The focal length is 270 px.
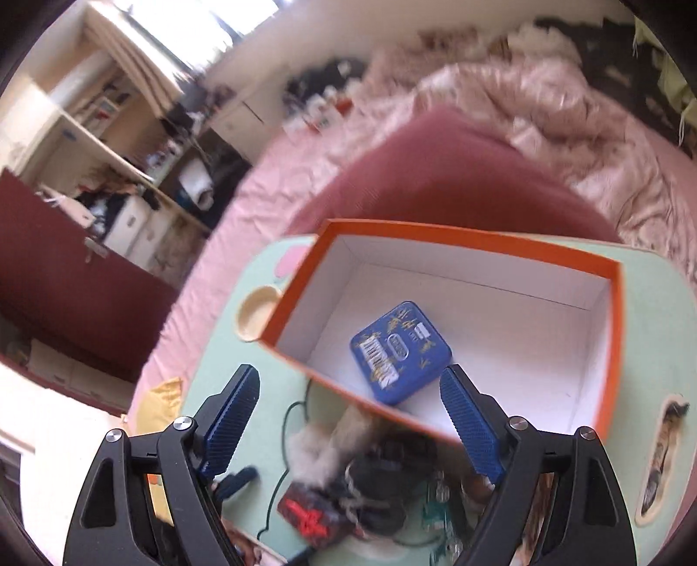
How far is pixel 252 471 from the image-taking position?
272 millimetres

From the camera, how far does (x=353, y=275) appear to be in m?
0.32

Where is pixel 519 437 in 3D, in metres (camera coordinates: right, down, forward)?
(0.053, 0.044, 0.061)

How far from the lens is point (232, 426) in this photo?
0.08 m

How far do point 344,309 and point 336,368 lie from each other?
67 mm

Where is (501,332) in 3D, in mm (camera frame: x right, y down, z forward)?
(131, 34, 201)

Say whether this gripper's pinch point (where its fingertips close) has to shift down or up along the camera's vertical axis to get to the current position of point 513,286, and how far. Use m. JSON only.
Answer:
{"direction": "up", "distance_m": 0.042}

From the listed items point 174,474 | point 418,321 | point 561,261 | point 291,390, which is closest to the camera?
point 174,474

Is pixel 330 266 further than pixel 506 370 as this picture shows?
Yes

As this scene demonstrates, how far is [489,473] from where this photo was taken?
0.06m

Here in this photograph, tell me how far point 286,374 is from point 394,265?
0.610 feet

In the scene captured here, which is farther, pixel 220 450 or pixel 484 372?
pixel 484 372

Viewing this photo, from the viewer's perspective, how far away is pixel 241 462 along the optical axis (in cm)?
28.8

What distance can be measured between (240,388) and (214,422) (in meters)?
0.02

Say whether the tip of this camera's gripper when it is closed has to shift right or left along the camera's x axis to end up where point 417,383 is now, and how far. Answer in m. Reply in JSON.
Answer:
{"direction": "right", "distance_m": 0.057}

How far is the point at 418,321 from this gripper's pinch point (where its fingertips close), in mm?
113

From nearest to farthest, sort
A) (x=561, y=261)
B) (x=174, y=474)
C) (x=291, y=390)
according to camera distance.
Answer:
1. (x=174, y=474)
2. (x=561, y=261)
3. (x=291, y=390)

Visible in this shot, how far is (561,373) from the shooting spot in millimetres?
154

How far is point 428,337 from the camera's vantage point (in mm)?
213

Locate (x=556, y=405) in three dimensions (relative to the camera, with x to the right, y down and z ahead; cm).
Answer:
(15.7, 8.3, 14.4)

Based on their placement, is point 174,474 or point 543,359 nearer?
point 174,474

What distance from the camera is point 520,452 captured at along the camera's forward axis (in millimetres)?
56

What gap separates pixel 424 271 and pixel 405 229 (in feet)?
0.18

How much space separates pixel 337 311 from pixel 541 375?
218 millimetres

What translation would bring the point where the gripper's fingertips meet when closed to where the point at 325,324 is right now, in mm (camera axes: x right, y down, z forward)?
(-21, -1, 175)

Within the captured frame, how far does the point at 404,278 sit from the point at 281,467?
0.25m

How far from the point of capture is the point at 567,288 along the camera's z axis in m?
0.17
